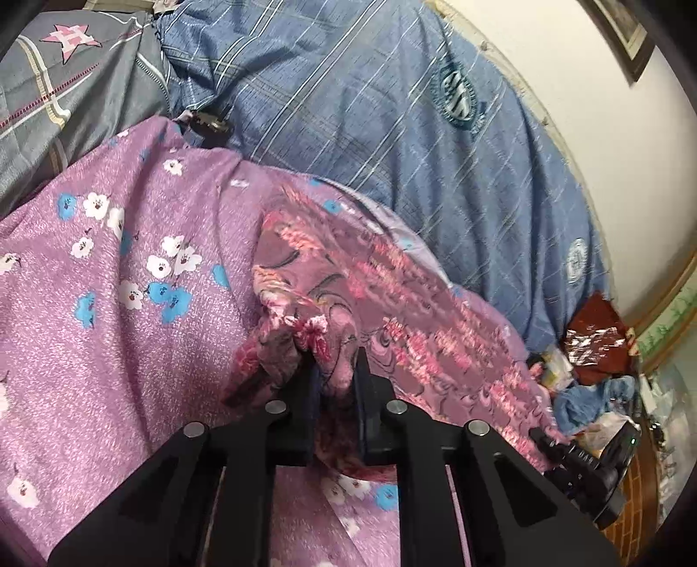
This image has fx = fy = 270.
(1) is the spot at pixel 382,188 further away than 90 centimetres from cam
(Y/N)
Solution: N
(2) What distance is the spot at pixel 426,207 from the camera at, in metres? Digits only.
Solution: 0.395
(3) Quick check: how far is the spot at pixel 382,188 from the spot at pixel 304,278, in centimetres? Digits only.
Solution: 29.5
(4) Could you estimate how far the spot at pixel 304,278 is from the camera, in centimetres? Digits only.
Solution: 12.9
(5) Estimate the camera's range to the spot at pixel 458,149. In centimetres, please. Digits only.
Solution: 36.6
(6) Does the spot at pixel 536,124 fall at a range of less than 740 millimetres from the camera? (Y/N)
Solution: Y
